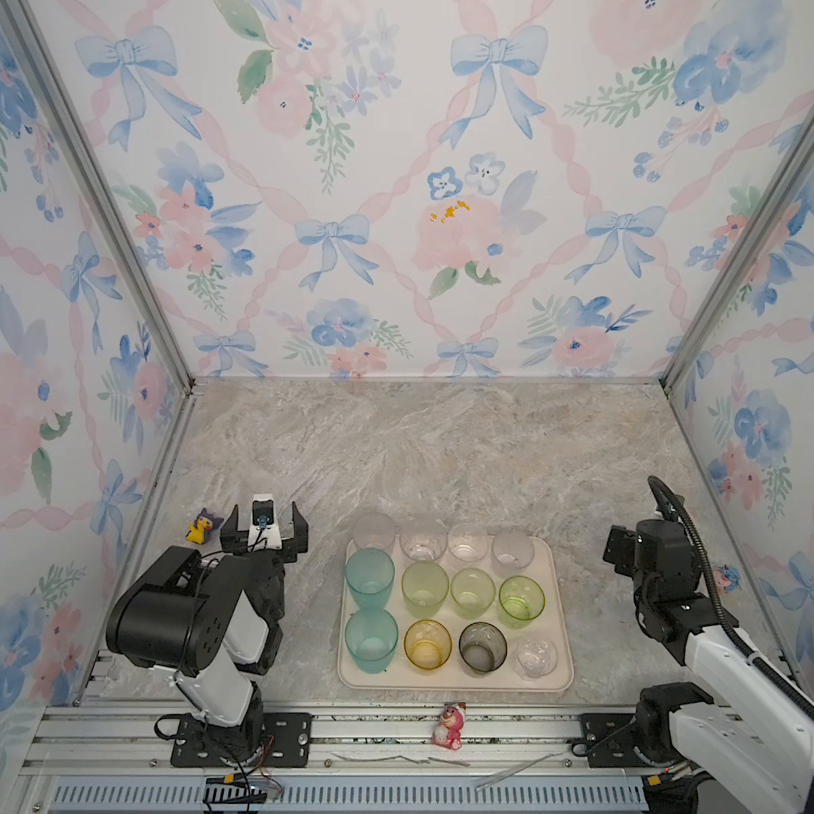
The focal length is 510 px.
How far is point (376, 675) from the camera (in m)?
0.809
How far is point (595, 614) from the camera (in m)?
0.884
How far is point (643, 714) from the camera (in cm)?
67.8
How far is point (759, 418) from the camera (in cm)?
98.4
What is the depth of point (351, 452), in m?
1.112
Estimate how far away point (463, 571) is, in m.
0.851
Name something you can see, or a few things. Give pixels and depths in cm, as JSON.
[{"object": "clear smooth cup", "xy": [420, 543], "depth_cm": 96.1}, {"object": "clear textured cup", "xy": [372, 532], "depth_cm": 94.8}, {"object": "yellow amber cup", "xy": [429, 644], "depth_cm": 84.0}, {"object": "clear cup", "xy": [548, 510], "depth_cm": 102.1}]
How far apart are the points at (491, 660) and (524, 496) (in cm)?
33.8
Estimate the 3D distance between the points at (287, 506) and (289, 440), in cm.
17.1
